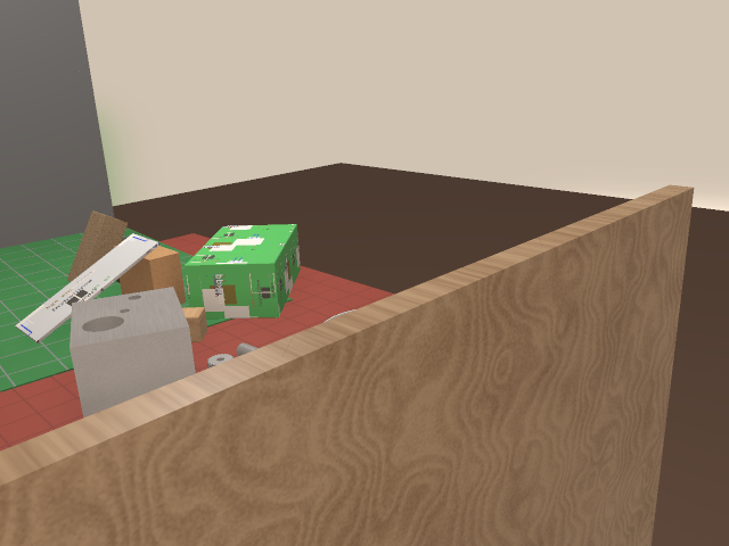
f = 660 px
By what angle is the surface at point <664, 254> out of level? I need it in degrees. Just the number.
90

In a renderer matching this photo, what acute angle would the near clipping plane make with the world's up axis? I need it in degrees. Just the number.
19

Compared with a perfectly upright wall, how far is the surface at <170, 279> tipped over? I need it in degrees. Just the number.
0

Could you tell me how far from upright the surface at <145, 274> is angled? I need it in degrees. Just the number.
0

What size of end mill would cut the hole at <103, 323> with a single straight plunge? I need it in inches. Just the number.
1.4

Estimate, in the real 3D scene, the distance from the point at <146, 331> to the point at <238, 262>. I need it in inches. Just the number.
7.8

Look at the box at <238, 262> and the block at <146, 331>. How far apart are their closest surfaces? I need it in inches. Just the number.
2.9

